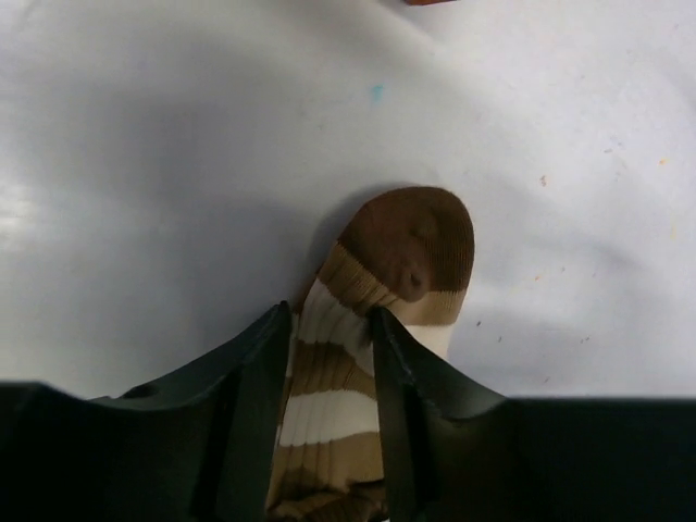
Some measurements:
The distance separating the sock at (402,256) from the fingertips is 1.4in.
